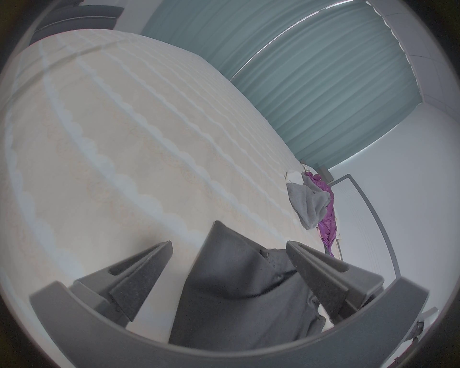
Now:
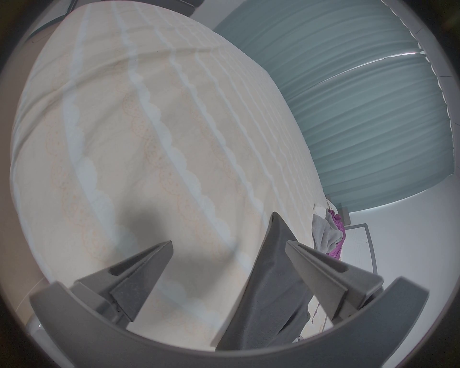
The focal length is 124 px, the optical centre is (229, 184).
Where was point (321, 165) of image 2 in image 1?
[285, 133]
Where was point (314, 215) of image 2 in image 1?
[288, 184]
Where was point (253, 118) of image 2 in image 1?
[152, 91]
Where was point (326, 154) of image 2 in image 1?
[286, 120]
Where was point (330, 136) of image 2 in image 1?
[285, 101]
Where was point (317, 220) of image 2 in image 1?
[294, 188]
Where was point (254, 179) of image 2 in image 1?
[137, 164]
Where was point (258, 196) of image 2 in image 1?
[147, 189]
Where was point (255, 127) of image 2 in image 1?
[152, 99]
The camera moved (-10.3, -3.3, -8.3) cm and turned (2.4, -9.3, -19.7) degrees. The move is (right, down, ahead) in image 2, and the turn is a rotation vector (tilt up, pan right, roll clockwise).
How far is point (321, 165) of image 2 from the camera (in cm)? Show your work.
Same point in image 1: (285, 133)
Lens distortion: too large to triangulate
Estimated depth ≈ 133.3 cm
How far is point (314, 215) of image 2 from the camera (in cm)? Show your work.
Same point in image 1: (288, 184)
Lens distortion: too large to triangulate
Estimated depth ≈ 43.5 cm
